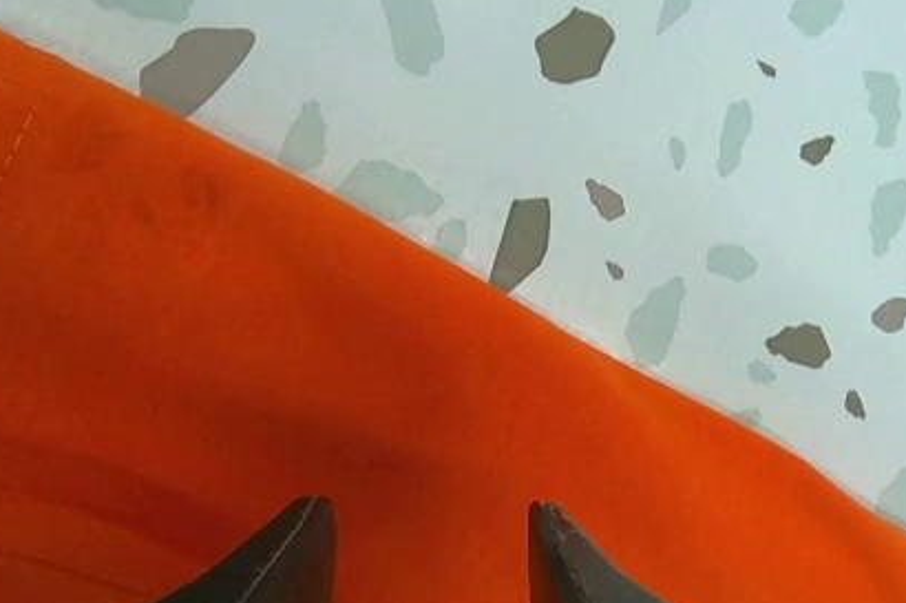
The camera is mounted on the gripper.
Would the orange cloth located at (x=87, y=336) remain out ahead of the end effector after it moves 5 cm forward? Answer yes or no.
No

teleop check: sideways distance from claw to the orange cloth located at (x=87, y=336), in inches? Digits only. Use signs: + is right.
-2.4

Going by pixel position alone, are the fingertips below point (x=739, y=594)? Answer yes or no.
No

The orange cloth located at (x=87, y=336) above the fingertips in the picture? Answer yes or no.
Yes

